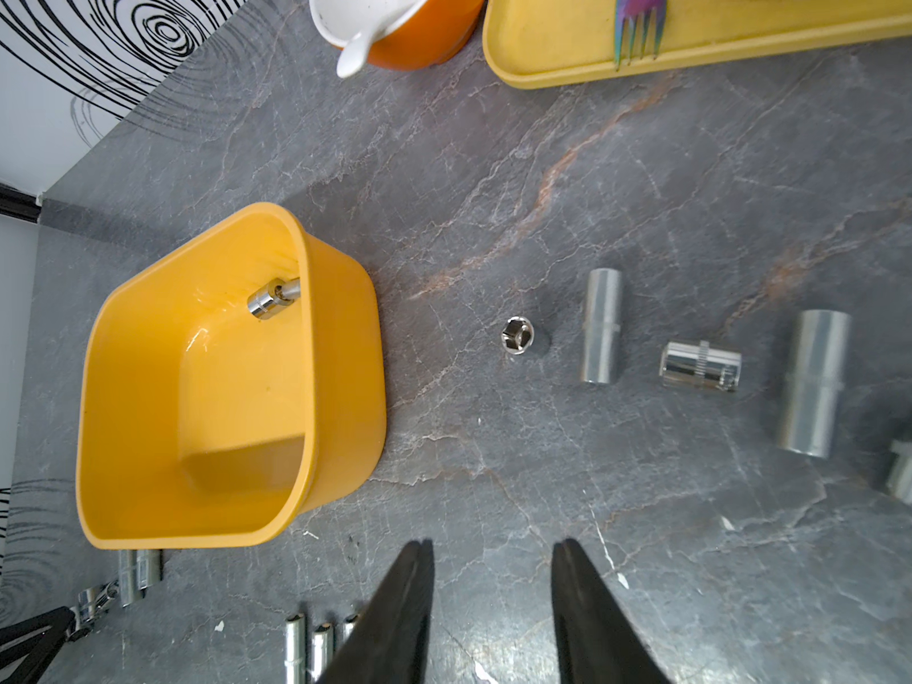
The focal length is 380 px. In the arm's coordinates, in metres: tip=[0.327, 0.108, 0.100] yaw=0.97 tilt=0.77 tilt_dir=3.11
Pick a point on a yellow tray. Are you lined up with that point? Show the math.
Yellow tray: at (545, 39)
Where the gripper would land if lowered vertically: (586, 491)
Error right in the image: about -0.013 m
Error up in the image: about 0.221 m
Image right, in the arm's axes = (cos(yaw), sin(yaw)) = (cos(0.97), sin(0.97)) = (0.565, 0.825)
Image up, in the arm's axes = (-sin(yaw), cos(yaw)) = (-0.825, 0.565)
Move = error right * image right + error up * image up = -0.013 * (0.565, 0.825) + 0.221 * (-0.825, 0.565) = (-0.190, 0.114) m
Target = tip + move = (0.327, 0.108) + (-0.190, 0.114) = (0.137, 0.222) m
Distance to move = sqrt((-0.190)^2 + 0.114^2) = 0.222 m
Lined up (within 0.02 m)? 0.222 >= 0.02, so no
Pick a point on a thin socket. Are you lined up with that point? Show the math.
Thin socket: at (602, 324)
Where the gripper would land if lowered vertically: (586, 491)
Error right in the image: about 0.013 m
Error up in the image: about 0.070 m
Image right, in the arm's axes = (cos(yaw), sin(yaw)) = (cos(0.97), sin(0.97)) = (0.565, 0.825)
Image up, in the arm's axes = (-sin(yaw), cos(yaw)) = (-0.825, 0.565)
Move = error right * image right + error up * image up = 0.013 * (0.565, 0.825) + 0.070 * (-0.825, 0.565) = (-0.050, 0.050) m
Target = tip + move = (0.327, 0.108) + (-0.050, 0.050) = (0.277, 0.158) m
Distance to move = sqrt((-0.050)^2 + 0.050^2) = 0.071 m
Lined up (within 0.02 m)? 0.071 >= 0.02, so no
